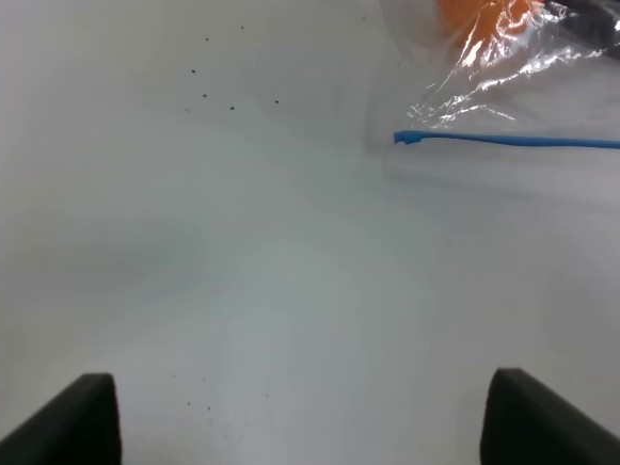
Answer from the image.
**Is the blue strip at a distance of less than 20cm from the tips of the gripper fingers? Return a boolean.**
False

